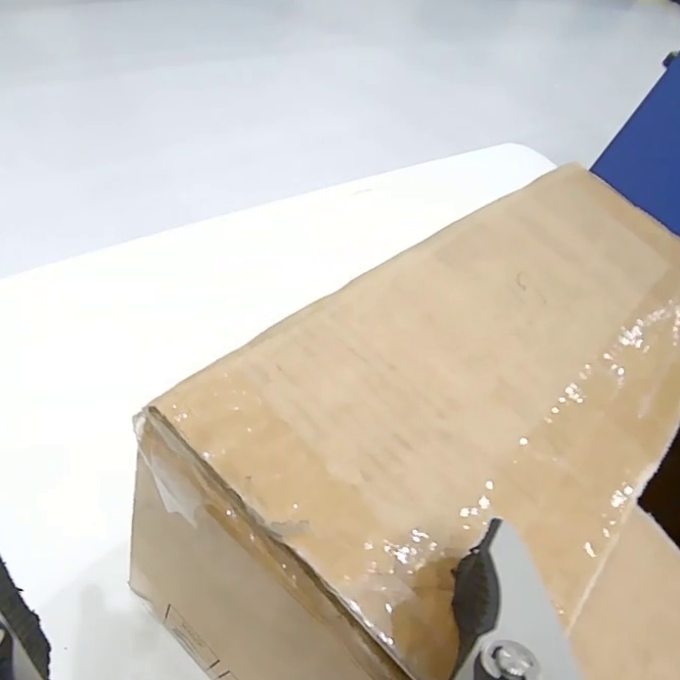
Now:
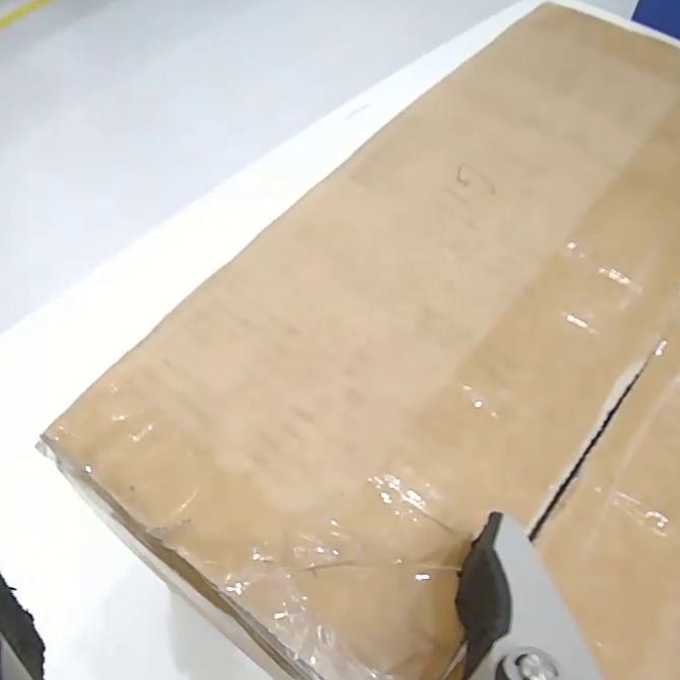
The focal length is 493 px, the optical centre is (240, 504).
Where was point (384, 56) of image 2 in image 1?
[355, 147]
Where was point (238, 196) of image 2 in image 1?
[247, 230]
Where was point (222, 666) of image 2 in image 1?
out of view
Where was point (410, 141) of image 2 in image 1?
[478, 244]
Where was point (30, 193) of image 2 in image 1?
out of view
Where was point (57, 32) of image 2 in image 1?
[55, 7]
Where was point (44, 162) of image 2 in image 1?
[10, 125]
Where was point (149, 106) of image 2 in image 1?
[132, 112]
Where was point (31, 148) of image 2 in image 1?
out of view
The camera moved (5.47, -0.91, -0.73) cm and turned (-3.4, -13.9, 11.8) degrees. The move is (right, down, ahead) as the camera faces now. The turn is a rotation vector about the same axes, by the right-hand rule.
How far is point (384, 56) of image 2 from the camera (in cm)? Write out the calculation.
In image 1: (355, 147)
Lens distortion: too large to triangulate
Estimated depth: about 159.9 cm
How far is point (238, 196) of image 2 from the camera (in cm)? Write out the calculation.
In image 1: (247, 230)
Lens distortion: too large to triangulate
Estimated depth: about 40.0 cm
